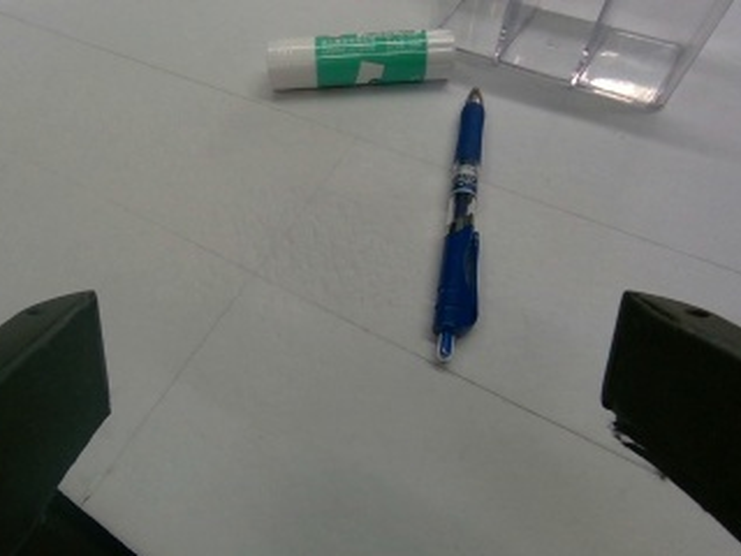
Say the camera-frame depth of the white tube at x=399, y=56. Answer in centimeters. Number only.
25.7
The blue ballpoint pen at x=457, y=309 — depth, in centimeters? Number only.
19.3
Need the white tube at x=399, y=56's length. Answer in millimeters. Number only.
95
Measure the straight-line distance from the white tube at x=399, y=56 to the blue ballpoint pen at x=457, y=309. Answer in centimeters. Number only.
14.1
